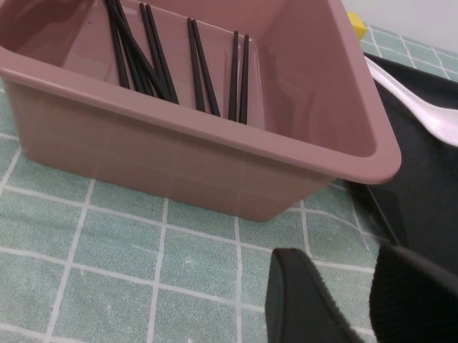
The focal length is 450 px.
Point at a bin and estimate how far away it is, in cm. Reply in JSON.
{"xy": [165, 119], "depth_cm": 20.0}
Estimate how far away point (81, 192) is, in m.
0.271
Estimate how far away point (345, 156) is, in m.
0.220
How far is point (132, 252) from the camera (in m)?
0.251
